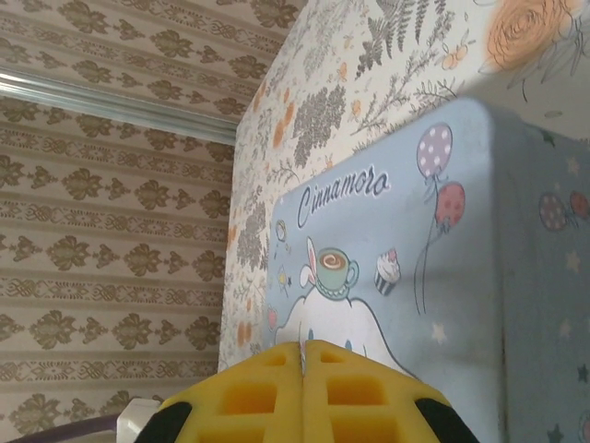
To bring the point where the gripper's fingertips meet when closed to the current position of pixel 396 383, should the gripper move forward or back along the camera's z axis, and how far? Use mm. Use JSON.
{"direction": "back", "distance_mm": 25}

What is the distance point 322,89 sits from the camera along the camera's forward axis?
0.391 m

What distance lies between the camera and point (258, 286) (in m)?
0.504

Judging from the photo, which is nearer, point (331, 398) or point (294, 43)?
point (331, 398)

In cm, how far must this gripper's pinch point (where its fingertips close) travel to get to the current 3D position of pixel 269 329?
14.0

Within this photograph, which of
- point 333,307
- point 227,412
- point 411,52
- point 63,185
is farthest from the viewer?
point 63,185

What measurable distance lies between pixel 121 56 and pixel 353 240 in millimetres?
684

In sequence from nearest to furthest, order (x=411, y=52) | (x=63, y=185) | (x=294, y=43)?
(x=411, y=52), (x=294, y=43), (x=63, y=185)

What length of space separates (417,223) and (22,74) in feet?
2.844

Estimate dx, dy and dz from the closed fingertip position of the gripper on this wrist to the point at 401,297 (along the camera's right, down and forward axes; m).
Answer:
(0.033, -0.010, 0.025)

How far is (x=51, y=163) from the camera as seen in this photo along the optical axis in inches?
28.04

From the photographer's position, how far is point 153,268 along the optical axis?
74.5 centimetres

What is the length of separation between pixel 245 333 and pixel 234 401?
0.483 meters

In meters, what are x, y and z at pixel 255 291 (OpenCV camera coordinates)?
(-0.059, 0.099, 0.511)

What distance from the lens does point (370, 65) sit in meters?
0.304

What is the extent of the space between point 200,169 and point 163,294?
292mm

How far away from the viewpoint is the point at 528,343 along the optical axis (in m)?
0.089

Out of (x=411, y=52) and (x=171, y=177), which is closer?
(x=411, y=52)

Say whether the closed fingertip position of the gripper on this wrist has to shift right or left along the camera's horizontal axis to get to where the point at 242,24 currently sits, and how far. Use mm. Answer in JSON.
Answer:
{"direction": "left", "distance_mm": 89}

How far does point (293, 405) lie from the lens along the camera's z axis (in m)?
0.062

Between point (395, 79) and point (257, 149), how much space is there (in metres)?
0.371

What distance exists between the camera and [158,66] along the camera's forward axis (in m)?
0.678

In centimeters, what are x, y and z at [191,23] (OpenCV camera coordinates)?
(-17.1, -31.8, 57.5)

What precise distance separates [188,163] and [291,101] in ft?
1.395

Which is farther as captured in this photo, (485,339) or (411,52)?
(411,52)

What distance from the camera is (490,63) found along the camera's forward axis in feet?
0.620

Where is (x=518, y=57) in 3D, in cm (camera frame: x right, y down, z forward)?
(10.8, -8.0, 17.4)
